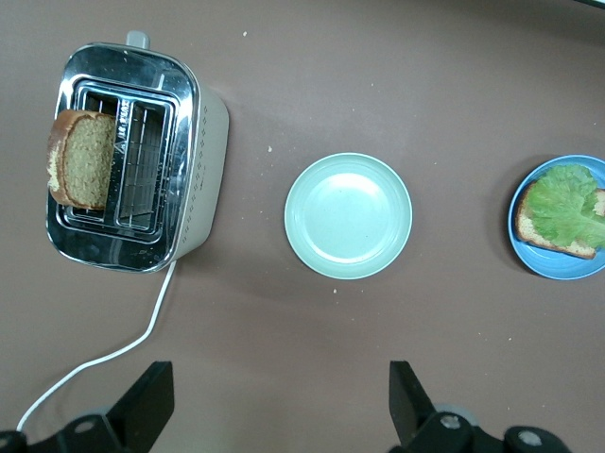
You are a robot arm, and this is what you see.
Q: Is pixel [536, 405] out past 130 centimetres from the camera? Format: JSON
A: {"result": false}
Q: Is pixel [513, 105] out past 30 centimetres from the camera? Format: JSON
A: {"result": true}
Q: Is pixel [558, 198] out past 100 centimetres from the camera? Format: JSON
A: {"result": false}
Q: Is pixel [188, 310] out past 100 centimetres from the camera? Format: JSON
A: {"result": false}
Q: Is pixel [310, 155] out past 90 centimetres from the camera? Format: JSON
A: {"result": false}
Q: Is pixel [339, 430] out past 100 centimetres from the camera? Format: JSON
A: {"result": false}
